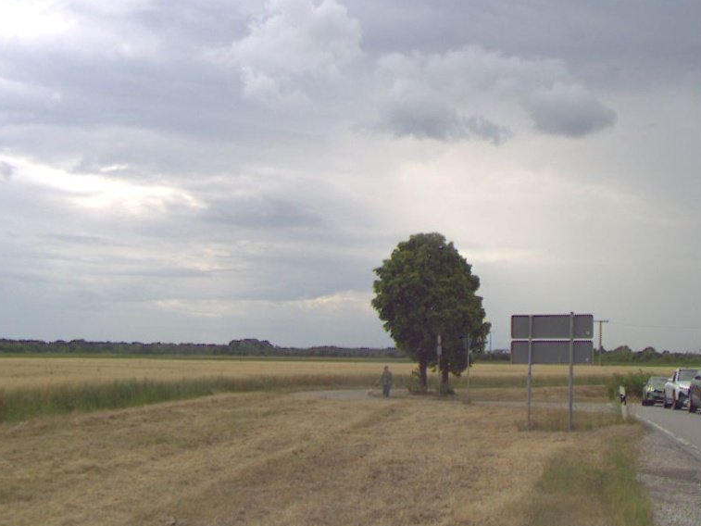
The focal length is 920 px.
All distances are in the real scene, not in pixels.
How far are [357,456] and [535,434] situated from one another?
20.7 feet

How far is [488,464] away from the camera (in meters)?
14.1

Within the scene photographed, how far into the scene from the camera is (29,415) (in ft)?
79.6

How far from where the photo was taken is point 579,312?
23.4m

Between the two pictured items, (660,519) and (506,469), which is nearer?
(660,519)

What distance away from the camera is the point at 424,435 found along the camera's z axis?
20.4 metres

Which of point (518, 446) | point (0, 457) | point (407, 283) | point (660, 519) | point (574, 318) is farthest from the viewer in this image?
point (407, 283)

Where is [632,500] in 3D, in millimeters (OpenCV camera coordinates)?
(2963, 2397, 9421)

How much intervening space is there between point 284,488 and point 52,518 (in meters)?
3.15

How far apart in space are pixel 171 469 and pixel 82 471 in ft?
4.23

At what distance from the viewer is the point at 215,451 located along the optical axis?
1628 centimetres

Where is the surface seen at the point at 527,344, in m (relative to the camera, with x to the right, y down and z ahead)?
(4.59, 2.02, 23.72)

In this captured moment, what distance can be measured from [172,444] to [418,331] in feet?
104

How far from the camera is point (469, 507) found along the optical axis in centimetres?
987

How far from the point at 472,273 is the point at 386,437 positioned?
36.6 metres

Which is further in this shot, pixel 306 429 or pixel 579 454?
pixel 306 429

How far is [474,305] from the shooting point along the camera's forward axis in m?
48.4

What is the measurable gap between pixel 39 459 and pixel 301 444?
209 inches

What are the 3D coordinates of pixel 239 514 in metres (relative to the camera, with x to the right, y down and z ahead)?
(-1.12, 2.46, 9.17)

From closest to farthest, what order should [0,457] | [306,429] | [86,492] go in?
[86,492] → [0,457] → [306,429]

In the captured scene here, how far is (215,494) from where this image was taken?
35.2ft

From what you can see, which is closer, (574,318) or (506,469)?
(506,469)

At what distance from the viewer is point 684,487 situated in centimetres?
1154
